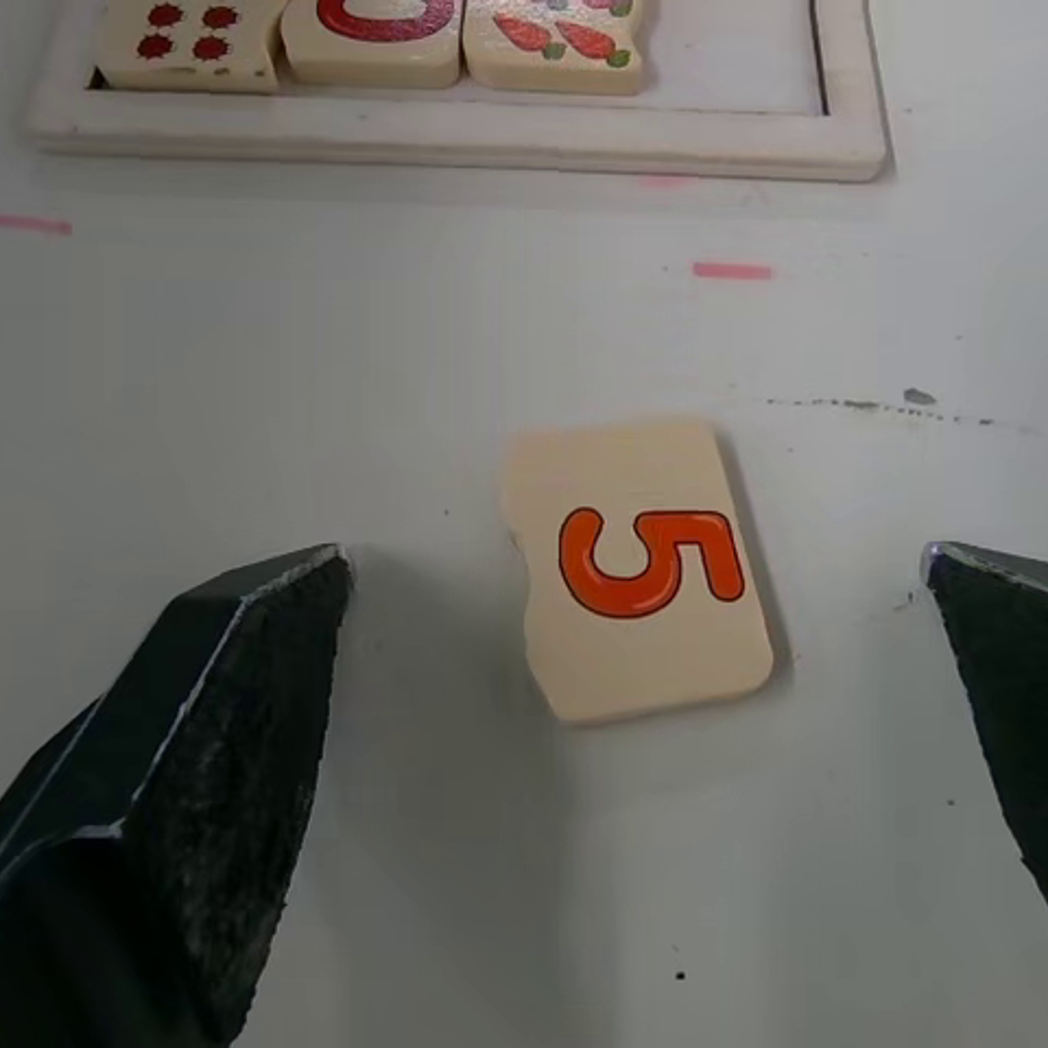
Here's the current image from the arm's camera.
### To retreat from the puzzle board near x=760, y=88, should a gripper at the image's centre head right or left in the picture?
Left

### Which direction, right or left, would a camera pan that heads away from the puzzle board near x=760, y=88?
Left

